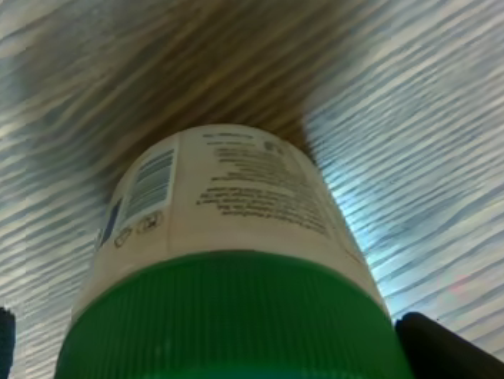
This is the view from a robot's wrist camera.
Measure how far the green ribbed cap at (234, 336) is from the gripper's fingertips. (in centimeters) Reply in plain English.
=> The gap between the jaw tips and the green ribbed cap at (234, 336) is about 3.4 centimeters.
